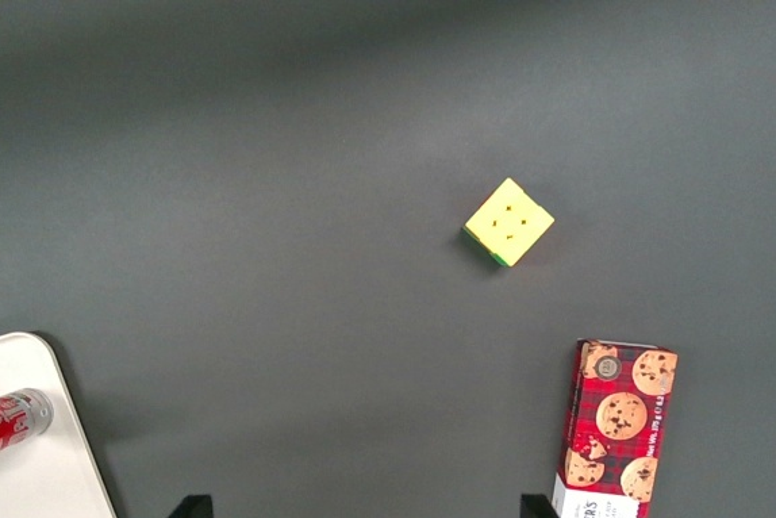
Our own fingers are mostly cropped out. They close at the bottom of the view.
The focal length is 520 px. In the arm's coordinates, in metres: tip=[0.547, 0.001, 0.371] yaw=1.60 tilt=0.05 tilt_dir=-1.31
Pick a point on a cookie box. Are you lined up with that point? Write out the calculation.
Cookie box: at (623, 379)
Spot straight below the gripper: (404, 324)
Error right in the image ≈ 0.209 m
Error up in the image ≈ -0.050 m
Image right, in the arm's axes = (cos(yaw), sin(yaw)) = (cos(1.60), sin(1.60)) = (-0.029, 1.000)
Image up, in the arm's axes = (-sin(yaw), cos(yaw)) = (-1.000, -0.029)
Move = error right × image right + error up × image up = 0.209 × (-0.029, 1.000) + (-0.050) × (-1.000, -0.029) = (0.044, 0.210) m
New position = tip + move = (0.547, 0.001) + (0.044, 0.210) = (0.591, 0.211) m
Length of the move = √(0.044² + 0.210²) = 0.215 m
Lined up (within 0.02 m)? 0.215 ≥ 0.02, so no
